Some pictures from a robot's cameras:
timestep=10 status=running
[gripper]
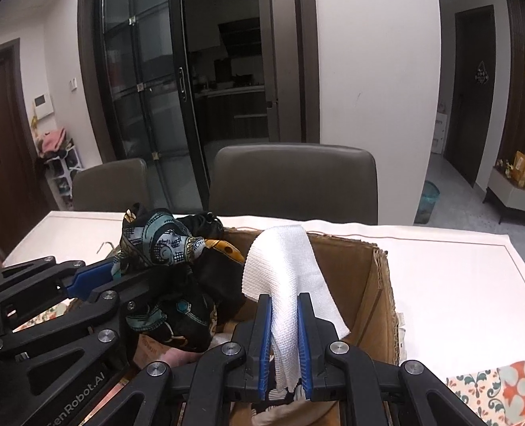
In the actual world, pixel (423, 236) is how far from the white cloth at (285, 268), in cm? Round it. 39 cm
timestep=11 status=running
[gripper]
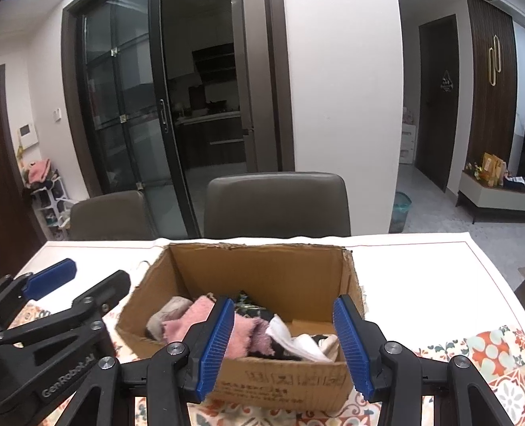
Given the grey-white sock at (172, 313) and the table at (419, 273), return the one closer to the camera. the grey-white sock
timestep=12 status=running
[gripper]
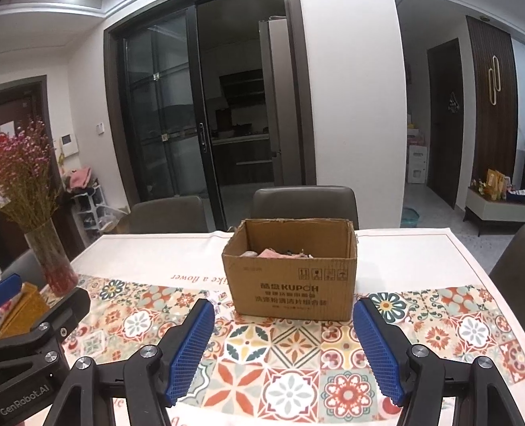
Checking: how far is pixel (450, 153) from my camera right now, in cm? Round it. 234 cm
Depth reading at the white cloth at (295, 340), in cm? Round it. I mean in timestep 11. 22 cm
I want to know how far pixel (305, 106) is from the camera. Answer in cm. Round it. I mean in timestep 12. 136 cm
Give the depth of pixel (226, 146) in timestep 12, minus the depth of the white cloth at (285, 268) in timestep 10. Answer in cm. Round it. 345 cm
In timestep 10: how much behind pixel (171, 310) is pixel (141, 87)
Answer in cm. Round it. 117 cm
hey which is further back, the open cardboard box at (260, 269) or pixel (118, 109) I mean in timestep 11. pixel (118, 109)
